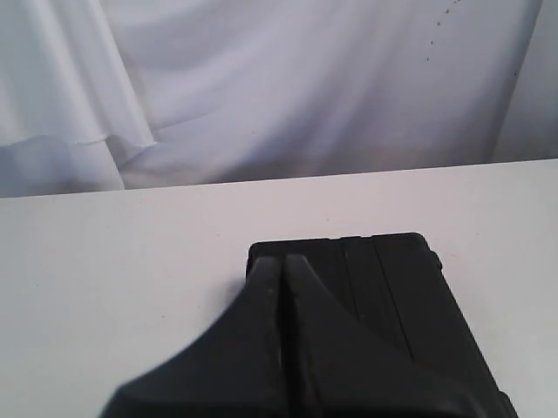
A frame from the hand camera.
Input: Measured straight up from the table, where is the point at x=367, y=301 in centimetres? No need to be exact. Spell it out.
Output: six centimetres
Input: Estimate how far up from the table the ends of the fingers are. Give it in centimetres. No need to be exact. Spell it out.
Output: thirty centimetres
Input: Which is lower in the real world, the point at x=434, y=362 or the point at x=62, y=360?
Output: the point at x=62, y=360
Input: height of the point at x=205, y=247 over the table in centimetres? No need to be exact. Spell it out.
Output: zero centimetres
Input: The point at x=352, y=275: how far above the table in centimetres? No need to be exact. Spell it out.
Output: six centimetres
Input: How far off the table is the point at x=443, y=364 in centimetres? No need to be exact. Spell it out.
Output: six centimetres
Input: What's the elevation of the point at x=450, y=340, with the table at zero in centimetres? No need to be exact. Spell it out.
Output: six centimetres
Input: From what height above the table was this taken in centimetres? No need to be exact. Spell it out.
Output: thirty-nine centimetres
